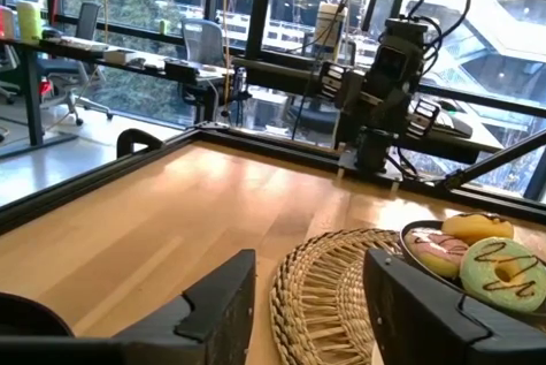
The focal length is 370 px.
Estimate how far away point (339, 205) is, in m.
0.606
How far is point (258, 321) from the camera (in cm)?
32.9
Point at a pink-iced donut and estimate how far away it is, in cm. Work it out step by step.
Pixel: (438, 248)
Edges: (404, 237), (460, 261)
Span in the image = √((460 − 404)² + (261 − 237)²) = 61 px
Real span ≈ 6.5 cm
Depth = focal length × real span / span in the image = 370 × 6.5 / 61 = 39.4 cm
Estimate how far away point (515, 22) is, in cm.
290.6
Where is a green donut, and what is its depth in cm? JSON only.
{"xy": [504, 273], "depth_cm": 38.2}
